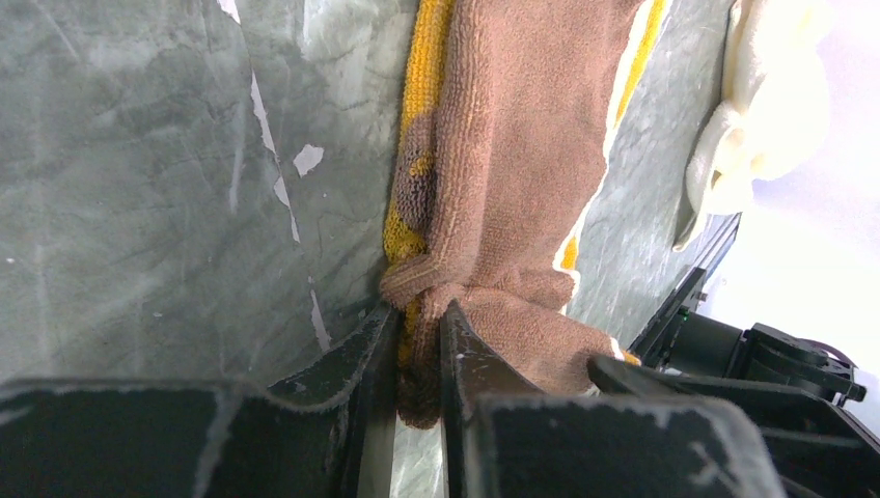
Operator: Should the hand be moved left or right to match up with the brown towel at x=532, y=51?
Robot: Looks like right.
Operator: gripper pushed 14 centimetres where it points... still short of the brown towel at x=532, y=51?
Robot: No.
